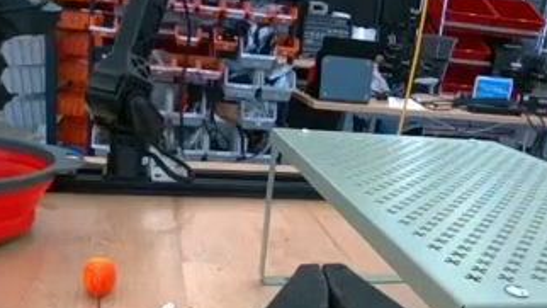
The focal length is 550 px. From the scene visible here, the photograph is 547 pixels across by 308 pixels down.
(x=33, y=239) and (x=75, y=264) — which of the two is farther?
(x=33, y=239)

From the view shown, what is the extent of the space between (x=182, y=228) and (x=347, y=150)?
278 millimetres

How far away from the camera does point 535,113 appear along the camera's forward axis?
2.74 meters

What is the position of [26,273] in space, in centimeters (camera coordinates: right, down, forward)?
(-23.0, 11.1, 49.7)

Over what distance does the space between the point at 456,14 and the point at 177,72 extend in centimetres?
350.9

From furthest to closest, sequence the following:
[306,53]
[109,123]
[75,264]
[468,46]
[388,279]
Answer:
1. [468,46]
2. [306,53]
3. [109,123]
4. [388,279]
5. [75,264]

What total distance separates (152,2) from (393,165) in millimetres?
445

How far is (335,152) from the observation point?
43.2 centimetres

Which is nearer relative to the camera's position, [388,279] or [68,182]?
[388,279]

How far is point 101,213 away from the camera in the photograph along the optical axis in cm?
66.6

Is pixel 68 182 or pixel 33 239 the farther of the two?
pixel 68 182

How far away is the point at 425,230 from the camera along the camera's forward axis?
0.908ft

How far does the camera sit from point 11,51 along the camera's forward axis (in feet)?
8.99

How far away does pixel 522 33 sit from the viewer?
5161 millimetres

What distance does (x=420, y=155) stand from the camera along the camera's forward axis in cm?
45.1

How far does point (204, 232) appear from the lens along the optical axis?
0.64 metres

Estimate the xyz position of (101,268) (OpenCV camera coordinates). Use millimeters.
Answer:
(-151, 100, 469)

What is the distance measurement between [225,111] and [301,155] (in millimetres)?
2100

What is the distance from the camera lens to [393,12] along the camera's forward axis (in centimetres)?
519.7

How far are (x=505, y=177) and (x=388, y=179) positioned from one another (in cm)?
10.3

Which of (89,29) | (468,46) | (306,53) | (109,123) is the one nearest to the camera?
(109,123)

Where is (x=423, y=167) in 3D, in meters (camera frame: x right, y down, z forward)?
(0.112, 0.011, 0.411)
